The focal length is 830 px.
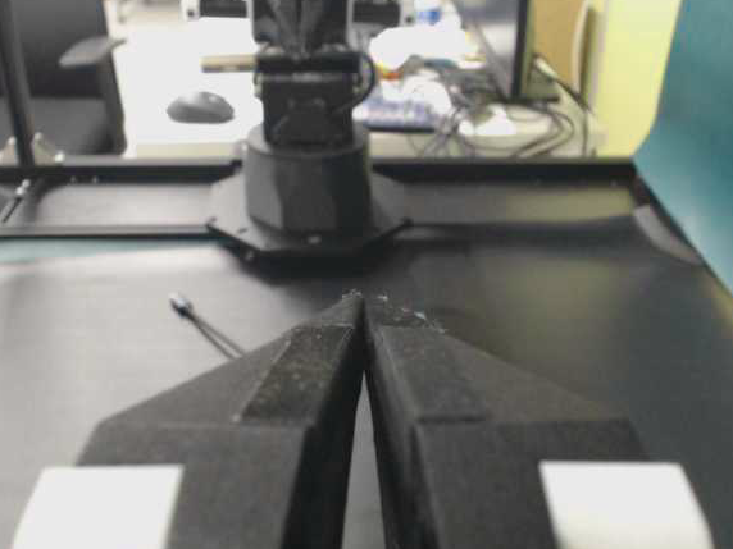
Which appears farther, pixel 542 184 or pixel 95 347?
pixel 542 184

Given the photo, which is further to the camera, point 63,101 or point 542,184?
point 63,101

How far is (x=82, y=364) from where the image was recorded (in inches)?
20.07

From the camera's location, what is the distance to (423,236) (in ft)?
2.23

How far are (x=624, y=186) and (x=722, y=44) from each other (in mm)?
200

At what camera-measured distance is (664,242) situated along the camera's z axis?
0.68m

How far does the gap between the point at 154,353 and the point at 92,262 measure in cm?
13.0

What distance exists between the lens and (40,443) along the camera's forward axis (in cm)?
44.8

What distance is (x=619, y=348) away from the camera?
554mm

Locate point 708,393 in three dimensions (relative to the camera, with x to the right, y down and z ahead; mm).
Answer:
(211, 74, 515)

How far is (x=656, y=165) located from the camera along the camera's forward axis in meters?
0.72

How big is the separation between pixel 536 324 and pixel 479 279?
0.216 ft

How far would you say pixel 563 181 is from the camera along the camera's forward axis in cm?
78.9

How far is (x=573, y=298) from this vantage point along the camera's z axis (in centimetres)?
60.5

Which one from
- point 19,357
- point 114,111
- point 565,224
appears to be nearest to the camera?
point 19,357

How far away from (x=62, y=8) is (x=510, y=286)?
135.3 centimetres

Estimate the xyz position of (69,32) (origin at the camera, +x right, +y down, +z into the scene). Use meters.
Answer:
(-0.593, -0.484, 1.666)

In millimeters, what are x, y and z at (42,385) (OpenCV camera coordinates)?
(-192, 66, 490)

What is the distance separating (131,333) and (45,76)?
4.421ft

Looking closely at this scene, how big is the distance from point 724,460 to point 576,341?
4.99 inches

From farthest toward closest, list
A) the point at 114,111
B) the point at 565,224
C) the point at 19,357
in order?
the point at 114,111, the point at 565,224, the point at 19,357

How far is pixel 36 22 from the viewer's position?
1.65m

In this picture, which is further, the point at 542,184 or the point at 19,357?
the point at 542,184
